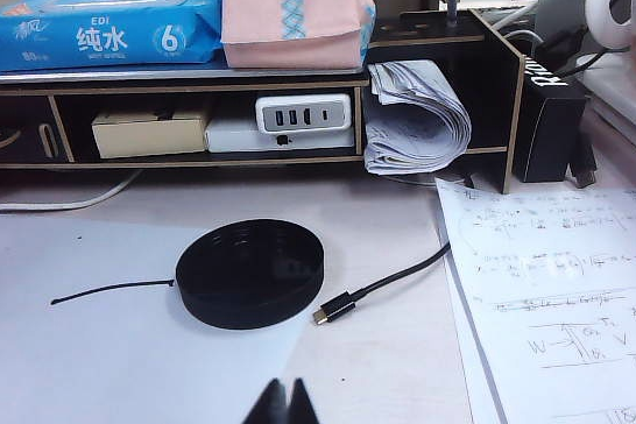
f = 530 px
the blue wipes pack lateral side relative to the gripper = left
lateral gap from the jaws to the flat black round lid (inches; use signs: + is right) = -2.3
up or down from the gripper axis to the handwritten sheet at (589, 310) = down
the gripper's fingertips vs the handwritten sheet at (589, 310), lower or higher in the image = lower
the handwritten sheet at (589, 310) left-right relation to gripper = right
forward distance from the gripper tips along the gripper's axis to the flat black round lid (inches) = 8.5
